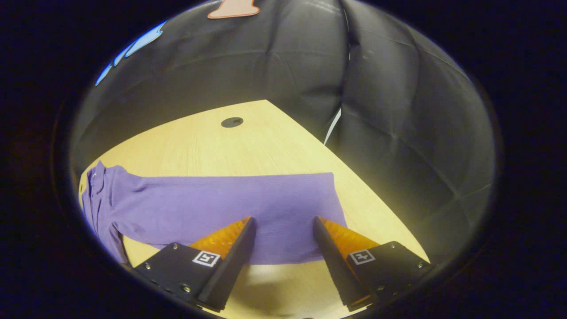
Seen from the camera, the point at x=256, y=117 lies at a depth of 0.314 m.
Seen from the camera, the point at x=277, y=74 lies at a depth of 0.381 m.
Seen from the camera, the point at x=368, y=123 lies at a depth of 0.340 m.
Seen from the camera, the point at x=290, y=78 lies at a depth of 0.387 m.
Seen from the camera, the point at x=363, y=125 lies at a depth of 0.356 m.
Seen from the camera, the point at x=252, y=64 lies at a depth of 0.353 m.
